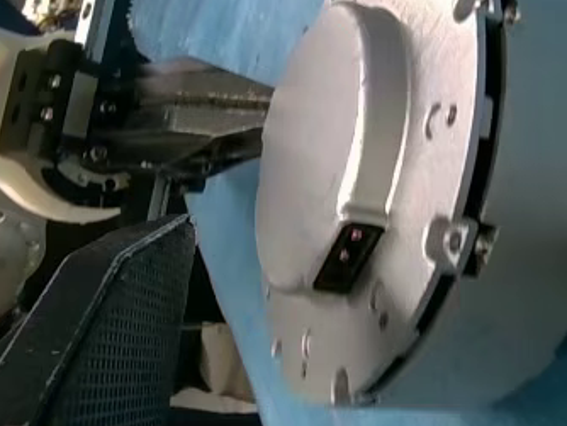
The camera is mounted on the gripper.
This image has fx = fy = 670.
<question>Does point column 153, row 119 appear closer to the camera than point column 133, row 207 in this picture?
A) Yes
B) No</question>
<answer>A) Yes</answer>
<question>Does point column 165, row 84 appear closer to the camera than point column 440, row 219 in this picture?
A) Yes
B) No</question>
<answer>B) No</answer>
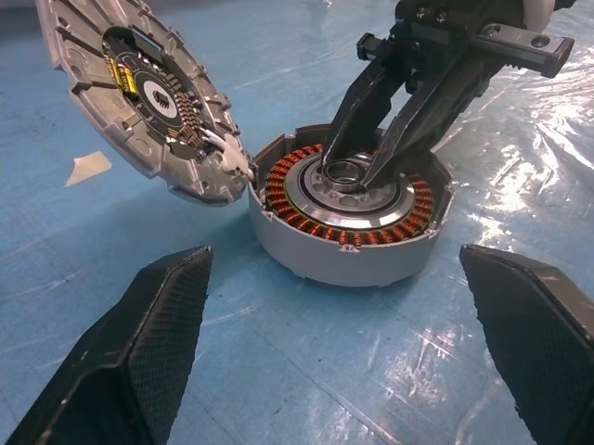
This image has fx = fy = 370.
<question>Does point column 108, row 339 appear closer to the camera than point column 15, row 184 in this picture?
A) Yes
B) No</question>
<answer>A) Yes</answer>
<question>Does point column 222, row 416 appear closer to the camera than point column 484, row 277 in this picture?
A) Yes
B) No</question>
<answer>B) No</answer>
